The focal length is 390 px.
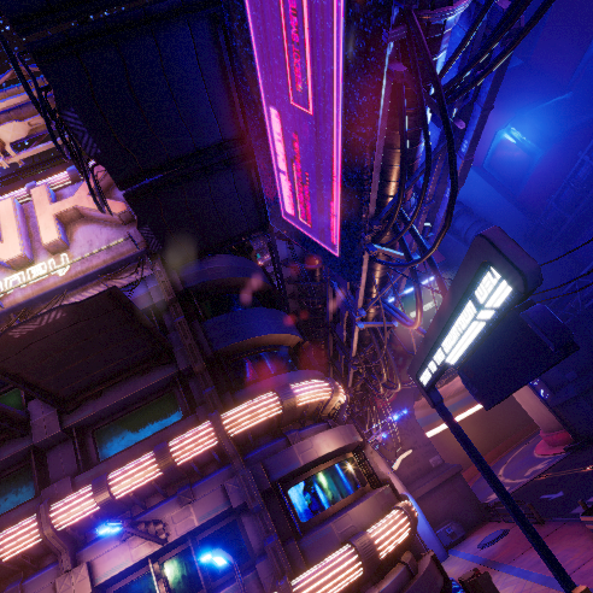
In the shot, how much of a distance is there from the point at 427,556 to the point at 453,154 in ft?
42.2

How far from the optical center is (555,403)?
34836 millimetres

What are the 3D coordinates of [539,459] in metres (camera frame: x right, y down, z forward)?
(25.24, 16.96, 39.87)

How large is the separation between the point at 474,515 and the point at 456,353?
28.6 m

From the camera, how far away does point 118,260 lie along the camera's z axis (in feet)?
48.7

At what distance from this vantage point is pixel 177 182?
12.3m

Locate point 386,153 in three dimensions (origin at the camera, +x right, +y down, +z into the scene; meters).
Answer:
(2.07, -3.29, 8.85)

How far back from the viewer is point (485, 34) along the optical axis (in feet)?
24.7

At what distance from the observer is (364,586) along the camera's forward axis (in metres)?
10.4

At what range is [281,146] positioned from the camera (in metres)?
10.4

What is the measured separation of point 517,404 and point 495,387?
261ft

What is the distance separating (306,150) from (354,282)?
4742mm

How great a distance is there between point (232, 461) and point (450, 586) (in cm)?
830

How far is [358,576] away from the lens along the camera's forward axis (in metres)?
10.0

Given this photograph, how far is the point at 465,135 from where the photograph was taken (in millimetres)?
9129

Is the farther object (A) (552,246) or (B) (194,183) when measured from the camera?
(A) (552,246)

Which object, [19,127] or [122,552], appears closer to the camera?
[122,552]

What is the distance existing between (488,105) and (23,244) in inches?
628

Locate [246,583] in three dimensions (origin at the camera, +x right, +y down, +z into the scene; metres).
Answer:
(-1.32, 7.62, 10.26)

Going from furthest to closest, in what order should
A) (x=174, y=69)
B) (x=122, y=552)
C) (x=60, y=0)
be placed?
(x=122, y=552) > (x=174, y=69) > (x=60, y=0)

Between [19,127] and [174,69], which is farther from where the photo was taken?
[19,127]

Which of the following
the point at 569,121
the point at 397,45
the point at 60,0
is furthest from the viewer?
the point at 569,121

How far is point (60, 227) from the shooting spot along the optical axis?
15.1 m
